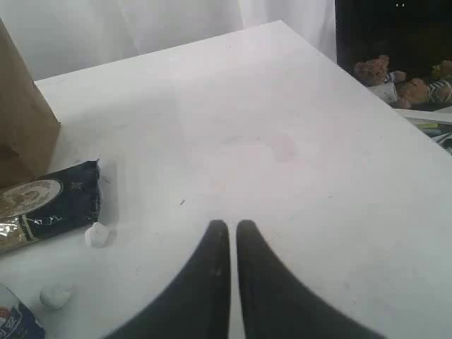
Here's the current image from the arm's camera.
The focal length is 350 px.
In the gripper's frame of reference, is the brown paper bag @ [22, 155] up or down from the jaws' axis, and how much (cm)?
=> 6.7 cm down
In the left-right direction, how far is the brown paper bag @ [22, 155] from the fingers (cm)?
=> 23.0 cm to the left
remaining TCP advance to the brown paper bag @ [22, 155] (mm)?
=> Roughly 280 mm
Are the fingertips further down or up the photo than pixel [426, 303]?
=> Up
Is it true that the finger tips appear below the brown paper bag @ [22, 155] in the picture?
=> Yes
